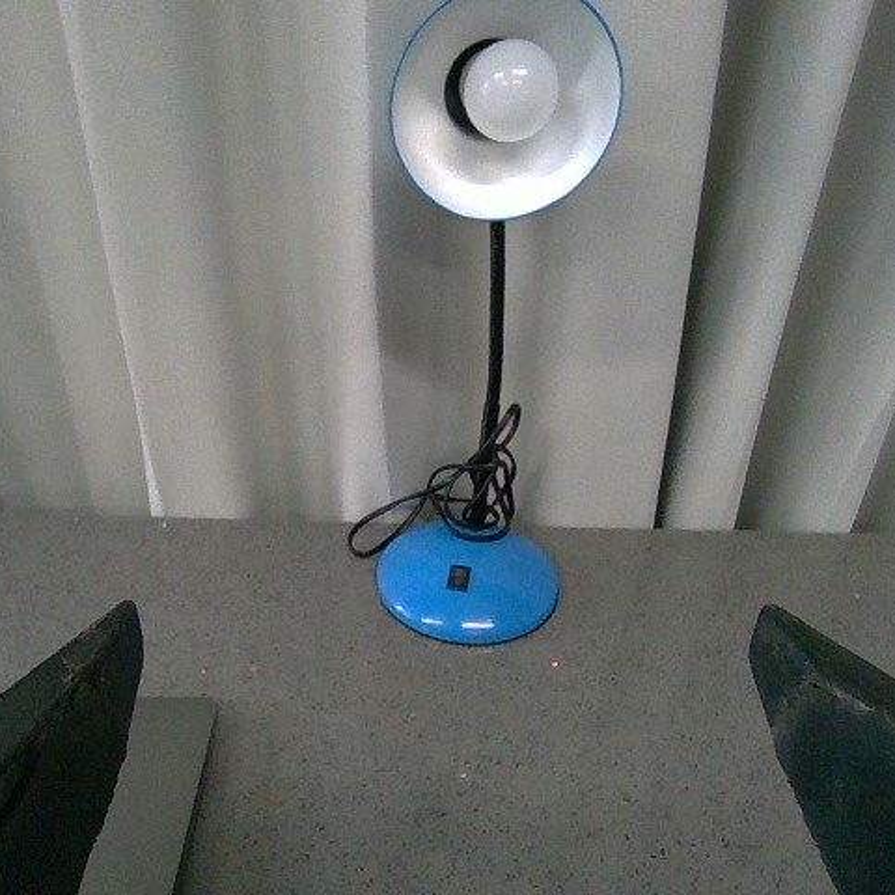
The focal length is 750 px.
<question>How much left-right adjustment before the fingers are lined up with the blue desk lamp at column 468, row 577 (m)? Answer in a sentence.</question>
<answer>Centering the tool tip on the blue desk lamp at column 468, row 577 calls for a sideways translation of 0.060 meters to the right.</answer>
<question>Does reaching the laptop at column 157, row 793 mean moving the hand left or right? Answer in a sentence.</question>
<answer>In the photo, the laptop at column 157, row 793 is found to the left of the gripper.</answer>
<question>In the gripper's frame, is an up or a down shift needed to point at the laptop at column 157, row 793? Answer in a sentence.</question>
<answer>For pointing at the laptop at column 157, row 793, the required vertical shift in the gripper's frame is down.</answer>
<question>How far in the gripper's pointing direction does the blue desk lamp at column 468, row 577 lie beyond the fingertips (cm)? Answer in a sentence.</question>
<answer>Projected onto the approach axis, the distance from the fingertips to the blue desk lamp at column 468, row 577 comes to 34.1 centimeters.</answer>
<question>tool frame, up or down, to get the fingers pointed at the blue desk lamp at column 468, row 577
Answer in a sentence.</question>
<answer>To aim directly at the blue desk lamp at column 468, row 577, the end effector must shift, in its own frame, down.</answer>
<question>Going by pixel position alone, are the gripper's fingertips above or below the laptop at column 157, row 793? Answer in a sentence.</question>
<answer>The gripper's fingertips appear above the laptop at column 157, row 793 in the photo.</answer>
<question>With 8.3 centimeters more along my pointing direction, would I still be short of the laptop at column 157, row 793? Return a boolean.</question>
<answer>true</answer>
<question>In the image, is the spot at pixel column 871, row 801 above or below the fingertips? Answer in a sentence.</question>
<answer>The spot at pixel column 871, row 801 appears below the fingertips in the image.</answer>
